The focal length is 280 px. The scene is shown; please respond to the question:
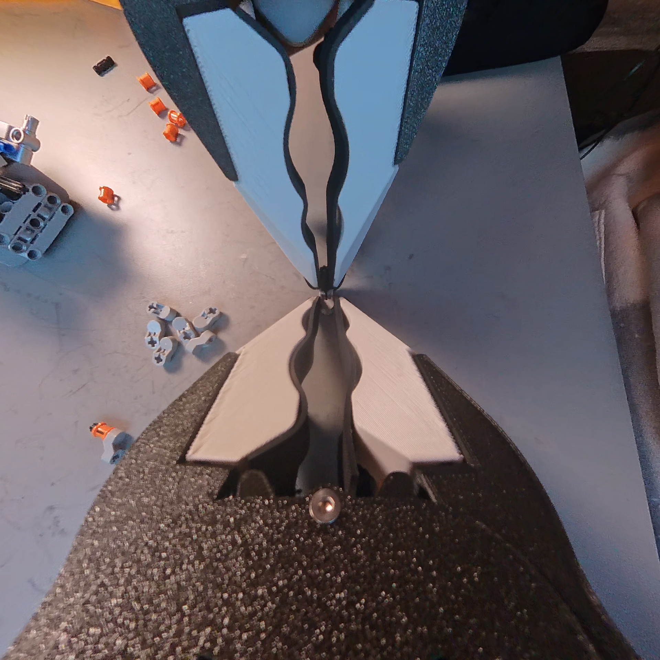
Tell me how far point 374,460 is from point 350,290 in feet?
0.341

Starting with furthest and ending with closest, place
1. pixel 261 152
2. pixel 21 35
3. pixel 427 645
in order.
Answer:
pixel 21 35 > pixel 261 152 > pixel 427 645

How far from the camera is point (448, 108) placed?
183mm

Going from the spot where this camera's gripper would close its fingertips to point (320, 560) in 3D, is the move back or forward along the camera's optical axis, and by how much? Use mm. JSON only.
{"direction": "back", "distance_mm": 107}

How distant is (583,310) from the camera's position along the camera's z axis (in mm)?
148

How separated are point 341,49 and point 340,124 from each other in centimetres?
1.8

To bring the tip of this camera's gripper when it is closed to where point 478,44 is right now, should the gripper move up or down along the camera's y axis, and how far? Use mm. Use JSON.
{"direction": "up", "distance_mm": 169}

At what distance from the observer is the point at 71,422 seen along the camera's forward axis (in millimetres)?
146

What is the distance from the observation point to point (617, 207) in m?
0.171

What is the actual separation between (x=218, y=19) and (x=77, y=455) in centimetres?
19.1

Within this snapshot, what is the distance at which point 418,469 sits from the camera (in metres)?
0.063

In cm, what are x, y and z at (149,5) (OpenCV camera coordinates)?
(-4.5, -8.2, 7.0)

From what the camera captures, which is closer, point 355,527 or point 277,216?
point 355,527

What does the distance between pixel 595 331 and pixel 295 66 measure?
255 millimetres

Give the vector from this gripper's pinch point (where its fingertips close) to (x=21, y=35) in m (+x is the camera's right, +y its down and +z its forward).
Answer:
(-0.240, -0.215, 0.063)

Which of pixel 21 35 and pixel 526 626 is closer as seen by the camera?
pixel 526 626

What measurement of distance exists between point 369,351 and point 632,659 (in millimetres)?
76

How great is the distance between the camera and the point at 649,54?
29.2 centimetres

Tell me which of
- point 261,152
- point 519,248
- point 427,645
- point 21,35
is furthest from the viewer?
point 21,35

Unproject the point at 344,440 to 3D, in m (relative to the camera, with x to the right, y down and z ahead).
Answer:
(0.007, 0.054, 0.134)

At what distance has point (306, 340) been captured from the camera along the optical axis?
0.104 metres

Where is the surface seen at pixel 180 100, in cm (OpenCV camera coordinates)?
(-4.5, -6.9, 8.3)

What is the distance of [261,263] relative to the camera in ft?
0.537

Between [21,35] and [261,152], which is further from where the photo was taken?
[21,35]

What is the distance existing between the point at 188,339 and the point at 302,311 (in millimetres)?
74

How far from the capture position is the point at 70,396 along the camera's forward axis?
5.89 inches

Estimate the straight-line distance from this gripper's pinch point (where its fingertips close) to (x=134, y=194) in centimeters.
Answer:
14.8
